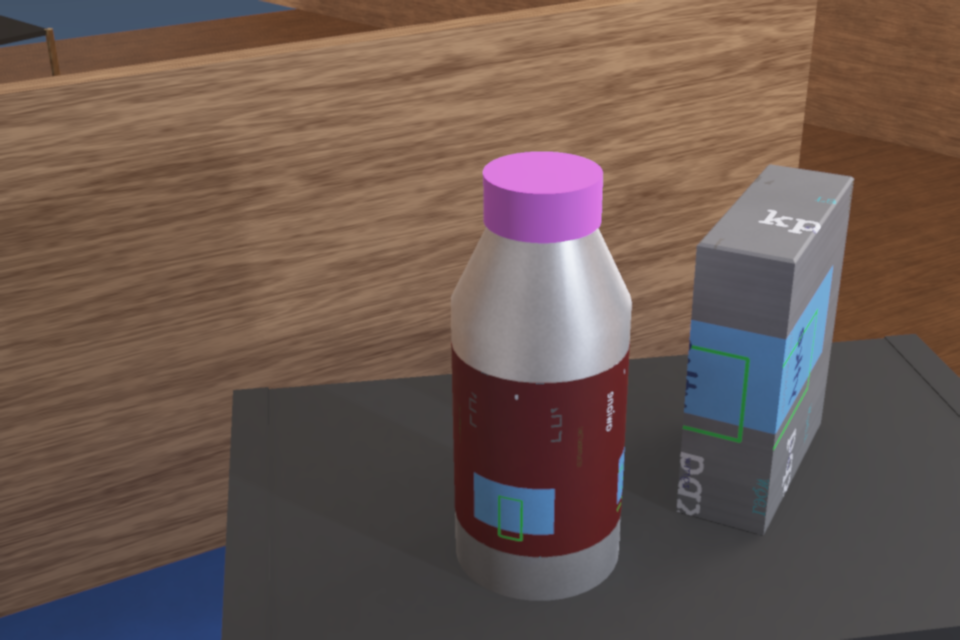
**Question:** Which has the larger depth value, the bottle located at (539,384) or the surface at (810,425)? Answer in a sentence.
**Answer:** As for the bottle located at (539,384) and the surface at (810,425), the farther away is the surface at (810,425).

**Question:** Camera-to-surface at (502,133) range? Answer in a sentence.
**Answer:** The range from the camera to the surface at (502,133) is 80.7 cm.

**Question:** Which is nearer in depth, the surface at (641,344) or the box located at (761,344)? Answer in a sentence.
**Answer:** Between the surface at (641,344) and the box located at (761,344), the one more in the foreground is the box located at (761,344).

